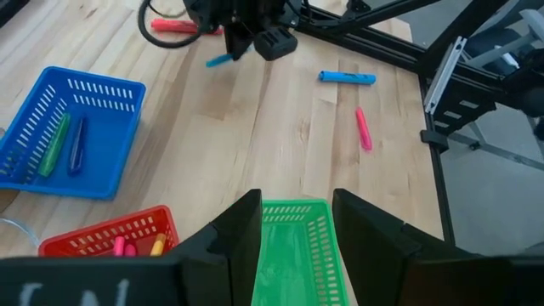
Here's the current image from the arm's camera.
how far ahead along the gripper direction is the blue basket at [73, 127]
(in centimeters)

around 25 centimeters

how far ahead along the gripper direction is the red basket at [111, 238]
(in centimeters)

around 14 centimeters

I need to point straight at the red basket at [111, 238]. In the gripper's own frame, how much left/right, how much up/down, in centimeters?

18 centimeters left, then 13 centimeters down

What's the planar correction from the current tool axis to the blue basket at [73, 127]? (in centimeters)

27 centimeters left, then 3 centimeters down

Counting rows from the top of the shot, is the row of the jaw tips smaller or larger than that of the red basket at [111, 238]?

smaller

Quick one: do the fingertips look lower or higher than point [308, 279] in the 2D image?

higher

